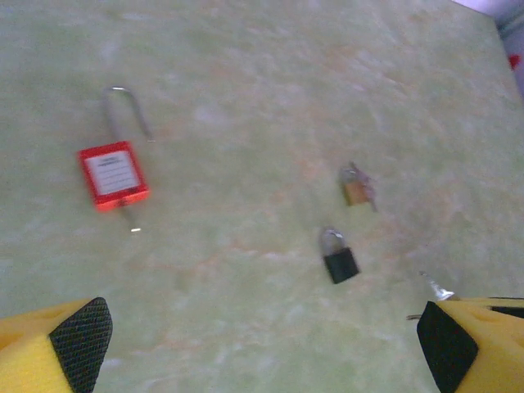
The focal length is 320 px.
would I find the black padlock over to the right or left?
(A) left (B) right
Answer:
B
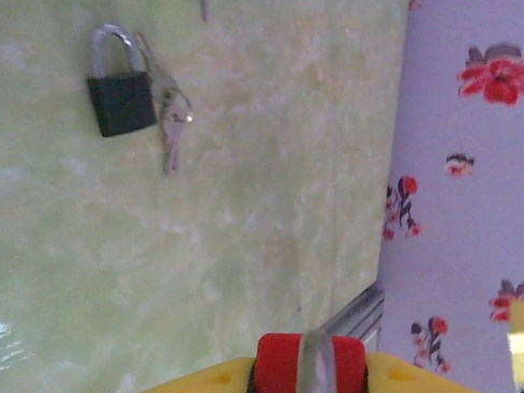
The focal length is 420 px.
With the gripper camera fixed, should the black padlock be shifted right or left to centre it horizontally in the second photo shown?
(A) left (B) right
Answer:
B
